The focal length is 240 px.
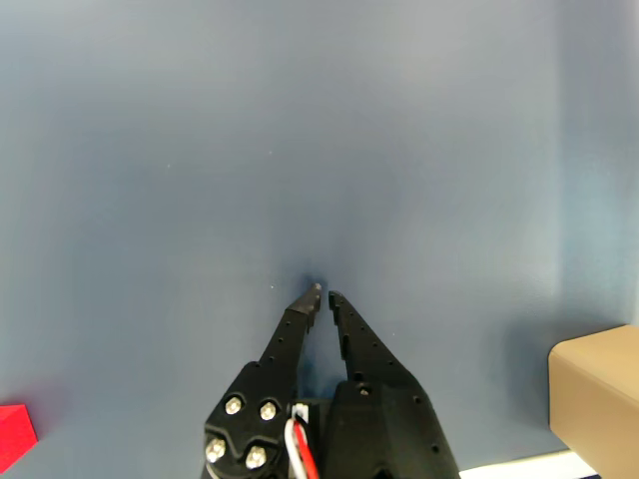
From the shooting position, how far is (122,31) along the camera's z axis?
5.61 inches

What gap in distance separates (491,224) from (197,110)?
192 mm

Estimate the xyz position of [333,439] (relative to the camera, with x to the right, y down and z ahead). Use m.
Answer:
(0.006, 0.054, 0.066)

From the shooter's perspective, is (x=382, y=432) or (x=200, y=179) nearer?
(x=382, y=432)

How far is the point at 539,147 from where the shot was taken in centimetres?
15.0

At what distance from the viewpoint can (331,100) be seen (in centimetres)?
14.7

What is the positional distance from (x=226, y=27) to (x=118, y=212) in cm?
12.7

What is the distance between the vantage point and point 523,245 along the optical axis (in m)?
0.154

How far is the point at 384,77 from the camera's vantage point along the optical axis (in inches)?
5.77

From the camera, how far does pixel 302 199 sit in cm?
15.0

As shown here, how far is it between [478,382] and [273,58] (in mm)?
240

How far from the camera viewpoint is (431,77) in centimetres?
14.7

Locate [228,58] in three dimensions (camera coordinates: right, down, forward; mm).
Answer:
(-50, -107, 145)

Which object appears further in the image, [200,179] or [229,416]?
[200,179]

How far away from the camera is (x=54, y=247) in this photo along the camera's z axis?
148 mm

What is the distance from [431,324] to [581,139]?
150 millimetres
